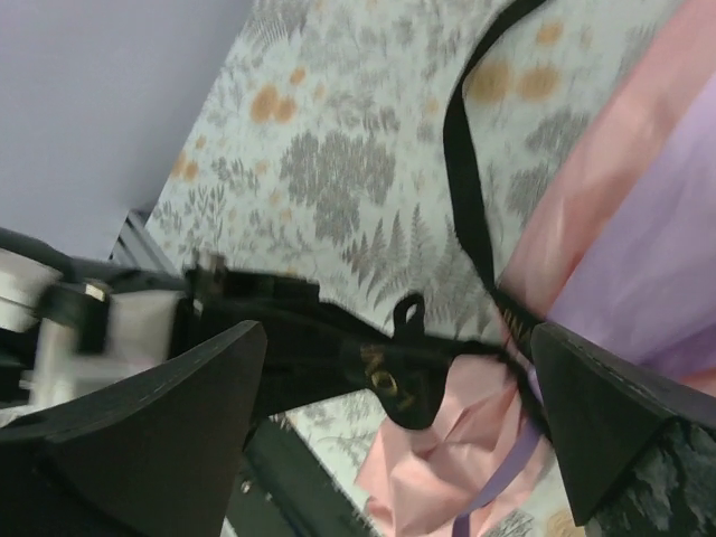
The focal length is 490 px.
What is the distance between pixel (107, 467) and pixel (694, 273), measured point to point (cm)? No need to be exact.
About 20 centimeters.

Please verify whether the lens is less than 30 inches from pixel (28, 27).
Yes.

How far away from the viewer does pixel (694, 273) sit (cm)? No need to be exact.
About 18 centimeters.

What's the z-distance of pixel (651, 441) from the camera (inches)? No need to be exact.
About 3 inches.

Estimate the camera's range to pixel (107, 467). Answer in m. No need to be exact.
About 0.07 meters.

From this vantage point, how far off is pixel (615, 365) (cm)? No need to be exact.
About 10 centimeters.

